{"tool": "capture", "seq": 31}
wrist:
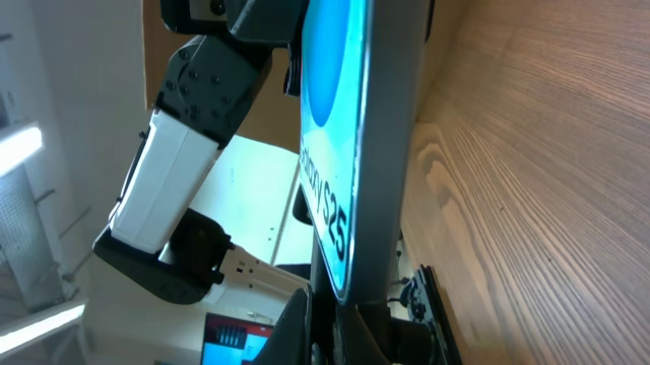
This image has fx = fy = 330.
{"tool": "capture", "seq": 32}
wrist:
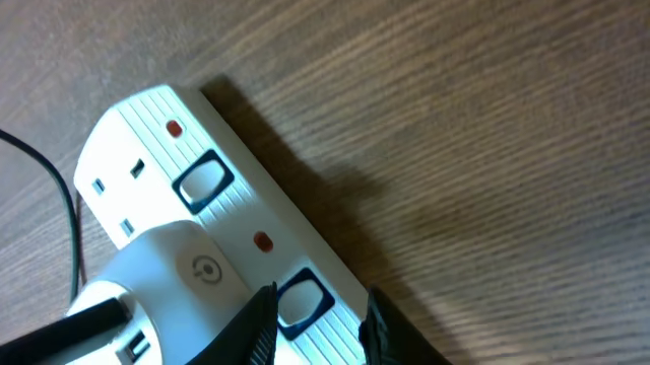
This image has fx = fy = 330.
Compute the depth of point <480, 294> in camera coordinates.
about 10.5 cm
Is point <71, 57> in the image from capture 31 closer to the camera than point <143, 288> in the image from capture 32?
no
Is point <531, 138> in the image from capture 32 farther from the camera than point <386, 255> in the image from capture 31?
yes
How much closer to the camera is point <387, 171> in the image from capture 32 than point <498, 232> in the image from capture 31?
32.8 cm
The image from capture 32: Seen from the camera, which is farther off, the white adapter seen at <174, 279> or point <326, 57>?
point <326, 57>
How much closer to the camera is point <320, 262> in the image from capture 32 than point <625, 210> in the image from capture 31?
17.6 cm
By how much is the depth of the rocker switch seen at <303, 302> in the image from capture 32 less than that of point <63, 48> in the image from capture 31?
213.9 cm
